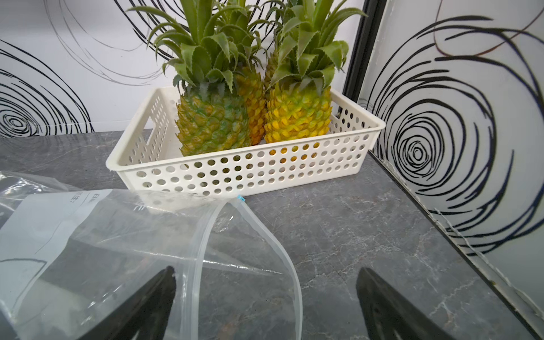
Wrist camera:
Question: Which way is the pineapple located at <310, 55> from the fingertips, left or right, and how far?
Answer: Maybe 4.4 centimetres to the right.

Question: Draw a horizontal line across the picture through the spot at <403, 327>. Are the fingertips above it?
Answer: Yes.

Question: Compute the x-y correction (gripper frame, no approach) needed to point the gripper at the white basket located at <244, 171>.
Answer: It's 3.0 centimetres to the left and 2.4 centimetres down in the gripper's frame.

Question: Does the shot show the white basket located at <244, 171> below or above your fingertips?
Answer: In the shot, the white basket located at <244, 171> is above the fingertips.

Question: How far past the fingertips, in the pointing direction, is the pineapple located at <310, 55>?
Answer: Around 16.2 centimetres to go.

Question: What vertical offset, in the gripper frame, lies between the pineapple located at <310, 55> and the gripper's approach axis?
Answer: It's 9.8 centimetres up.

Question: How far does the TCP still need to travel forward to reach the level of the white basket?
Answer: Roughly 15.4 centimetres ahead of the tips.

